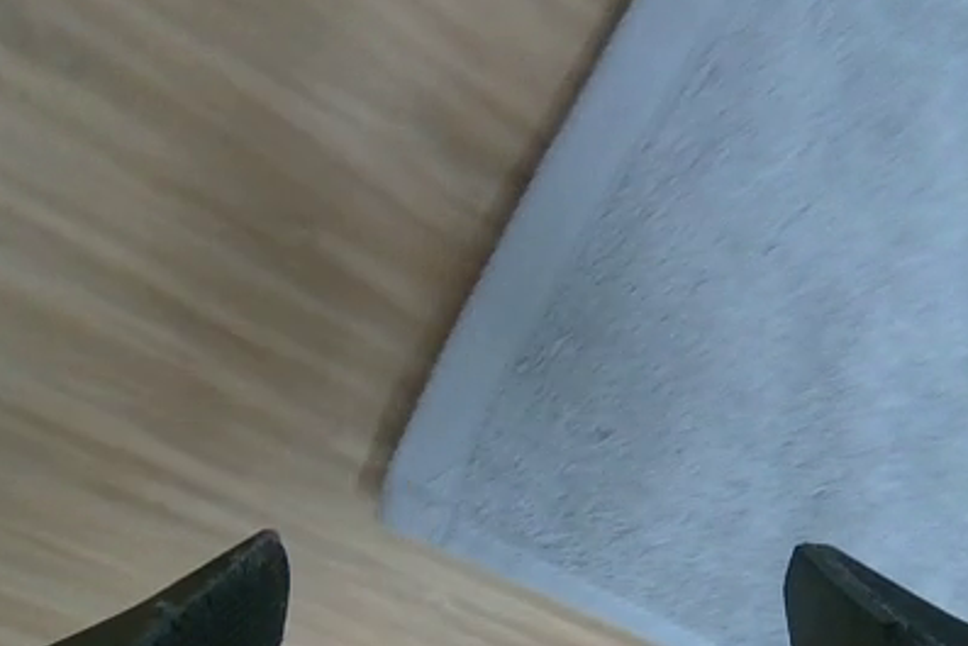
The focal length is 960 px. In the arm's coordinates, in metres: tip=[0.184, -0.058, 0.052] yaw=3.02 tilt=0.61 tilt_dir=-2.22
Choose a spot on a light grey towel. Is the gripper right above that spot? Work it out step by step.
Light grey towel: at (922, 244)
Going straight down, the gripper lands at: (474, 468)
Error right in the picture ≈ 0.097 m
Error up in the picture ≈ 0.039 m
Picture right, in the arm's axes = (cos(yaw), sin(yaw)) = (cos(3.02), sin(3.02)) = (-0.993, 0.121)
Picture up, in the arm's axes = (-sin(yaw), cos(yaw)) = (-0.121, -0.993)
Move = error right × picture right + error up × picture up = 0.097 × (-0.993, 0.121) + 0.039 × (-0.121, -0.993) = (-0.101, -0.027) m
Goal = tip + move = (0.184, -0.058) + (-0.101, -0.027) = (0.083, -0.085) m
Length of the move = √((-0.101)² + (-0.027)²) = 0.105 m
Lined up (within 0.02 m)? 0.105 ≥ 0.02, so no
